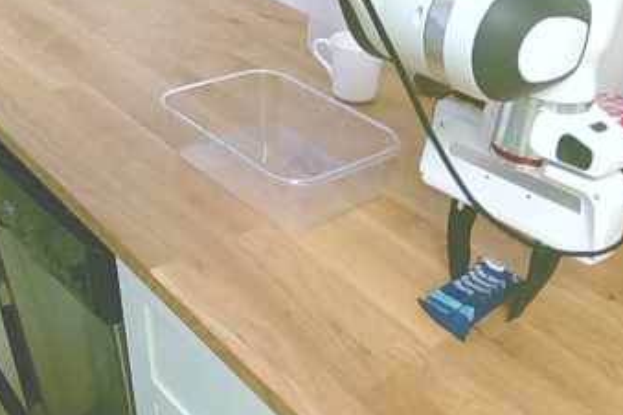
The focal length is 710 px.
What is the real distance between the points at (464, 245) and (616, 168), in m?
0.183
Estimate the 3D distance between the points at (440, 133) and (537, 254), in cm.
14.4
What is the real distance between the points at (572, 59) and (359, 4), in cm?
16.2
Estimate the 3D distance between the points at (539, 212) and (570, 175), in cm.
5.2
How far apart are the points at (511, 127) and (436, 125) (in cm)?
10.4
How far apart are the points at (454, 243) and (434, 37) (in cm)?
25.2
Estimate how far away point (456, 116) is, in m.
0.649
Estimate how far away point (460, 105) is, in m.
0.658
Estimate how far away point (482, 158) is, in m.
0.643
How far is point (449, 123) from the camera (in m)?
0.654
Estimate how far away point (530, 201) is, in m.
0.618
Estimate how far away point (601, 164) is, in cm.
54.6
